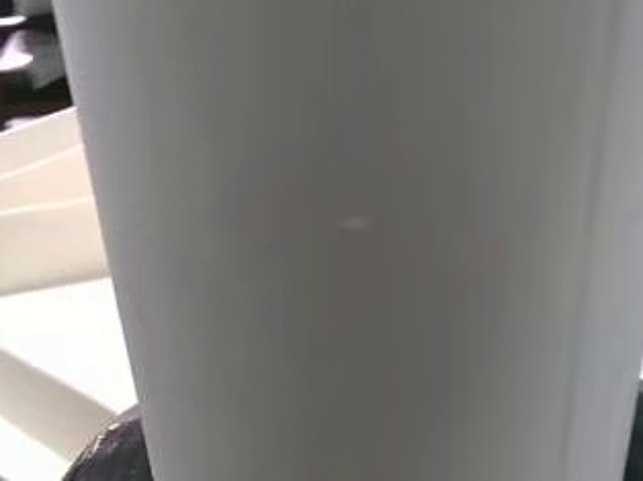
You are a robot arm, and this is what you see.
[INFO] the surface at column 201, row 447 depth (from camera): 5.4 cm
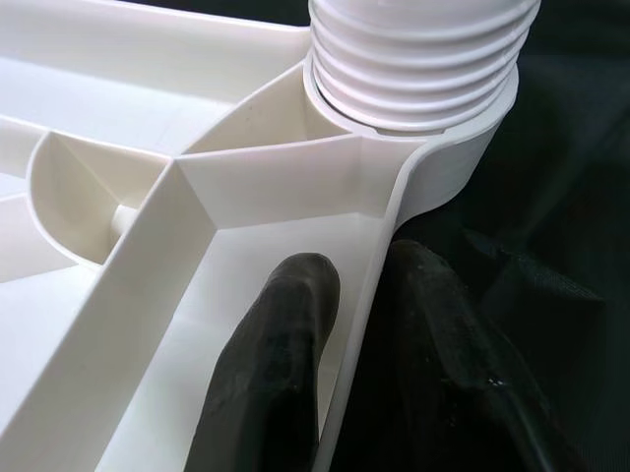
[INFO] the surface at column 480, row 75 depth (from camera): 9.0 cm
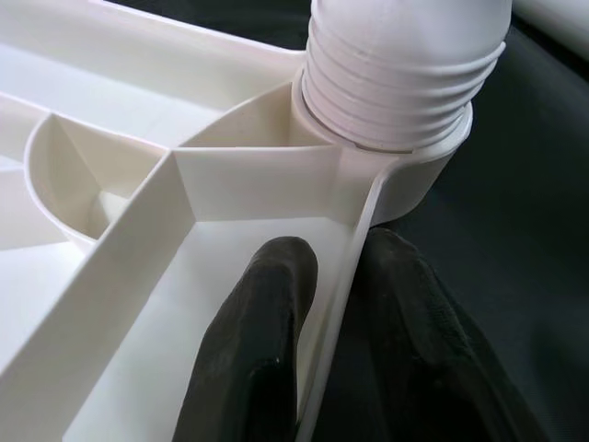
[INFO] the surface at column 371, row 128 depth (from camera): 10.2 cm
